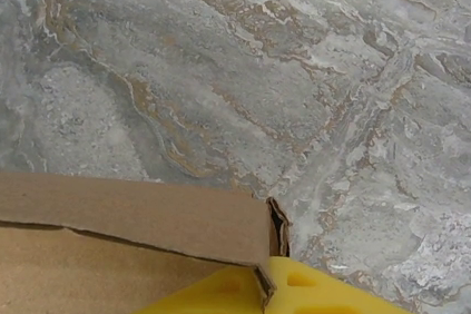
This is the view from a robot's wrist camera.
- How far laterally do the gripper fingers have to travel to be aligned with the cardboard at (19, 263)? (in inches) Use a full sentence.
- To be in line with the cardboard at (19, 263), the fingertips should slide 2.6 in to the left.
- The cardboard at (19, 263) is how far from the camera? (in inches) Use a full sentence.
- The camera is separated from the cardboard at (19, 263) by 4.6 in.
